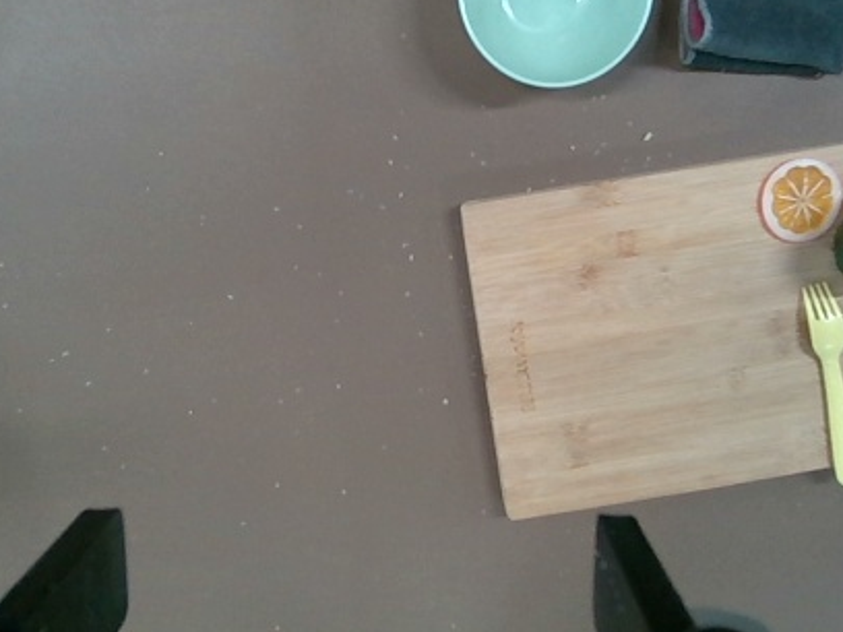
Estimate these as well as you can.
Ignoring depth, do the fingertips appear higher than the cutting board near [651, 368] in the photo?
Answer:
no
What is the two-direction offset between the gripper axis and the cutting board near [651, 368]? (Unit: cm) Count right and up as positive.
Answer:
17.9, -7.6
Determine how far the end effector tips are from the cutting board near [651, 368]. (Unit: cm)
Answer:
44.1
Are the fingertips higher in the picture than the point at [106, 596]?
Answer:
yes
